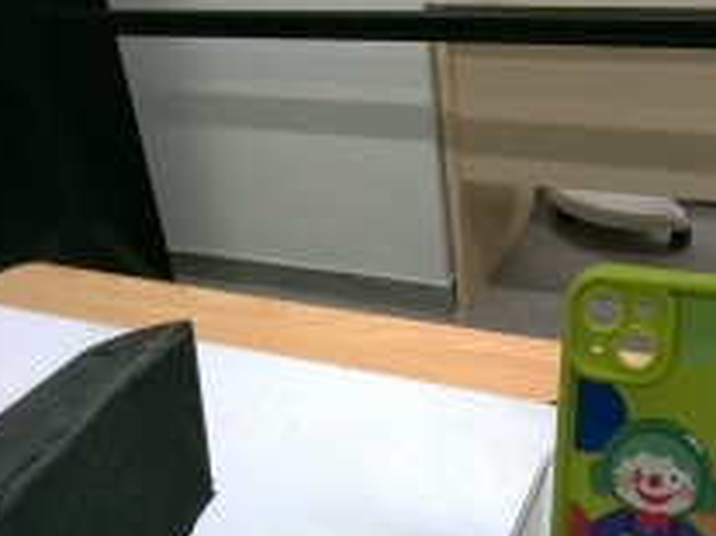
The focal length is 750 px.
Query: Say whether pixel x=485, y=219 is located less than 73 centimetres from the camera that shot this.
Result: no
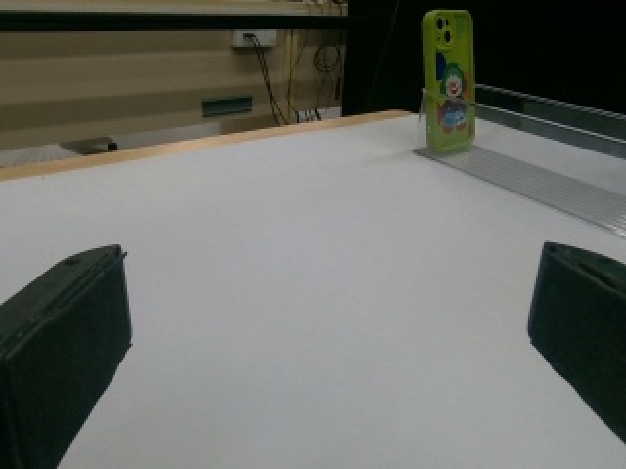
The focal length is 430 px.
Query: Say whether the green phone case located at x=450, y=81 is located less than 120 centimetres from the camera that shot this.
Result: yes
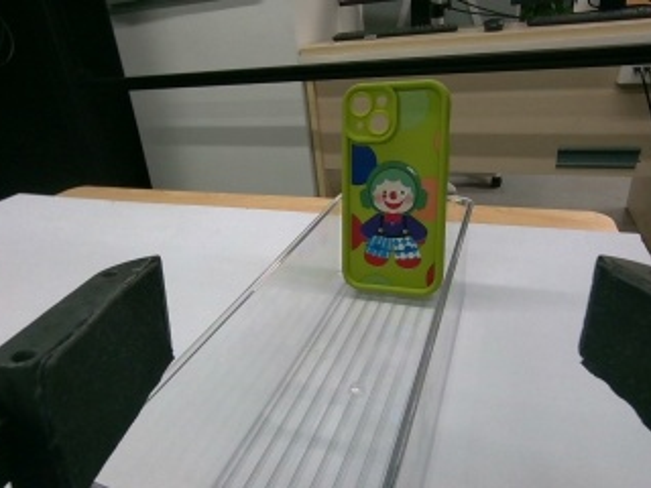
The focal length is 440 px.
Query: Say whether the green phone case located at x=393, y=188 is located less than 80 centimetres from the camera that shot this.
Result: yes
